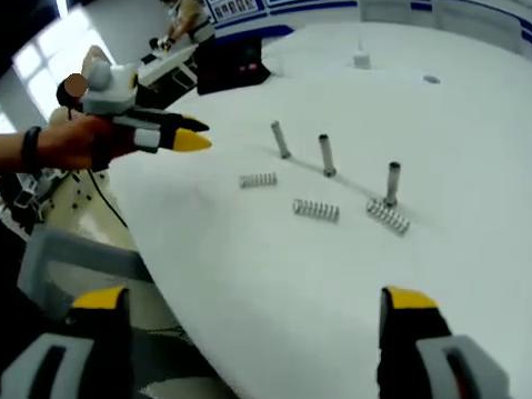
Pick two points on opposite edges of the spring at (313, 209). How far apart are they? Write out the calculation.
True size ≈ 5.2 cm
Opposite edges: (293, 205), (339, 215)
Size in the image = √((339 - 293)² + (215 - 205)²) = 47 px
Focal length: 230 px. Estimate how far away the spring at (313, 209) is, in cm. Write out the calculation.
Depth = focal length · true size / size in the image = 230 · 5.2 / 47 = 25.4 cm
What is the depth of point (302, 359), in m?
0.153
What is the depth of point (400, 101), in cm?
33.7
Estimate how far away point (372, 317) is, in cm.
15.7
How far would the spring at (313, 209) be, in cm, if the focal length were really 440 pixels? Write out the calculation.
Depth = focal length · true size / size in the image = 440 · 5.2 / 47 = 48.7 cm
